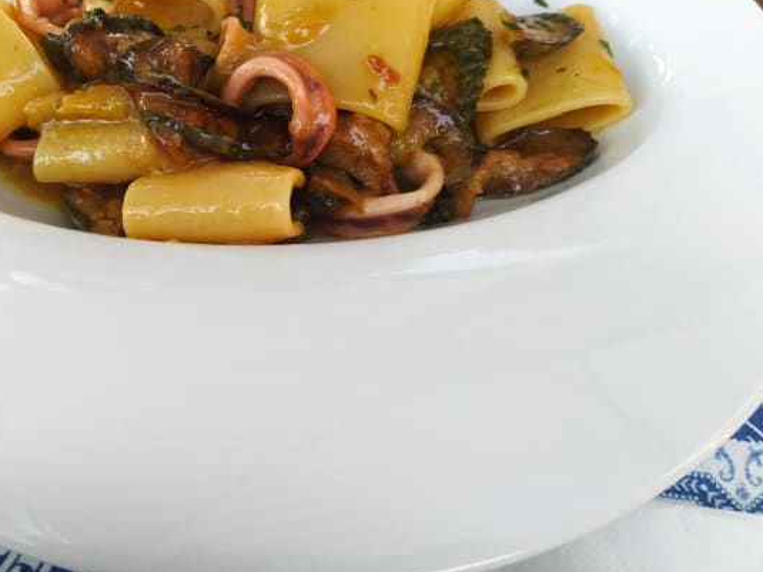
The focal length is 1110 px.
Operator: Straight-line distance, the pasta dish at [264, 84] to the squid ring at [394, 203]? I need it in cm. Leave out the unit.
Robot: 4.1
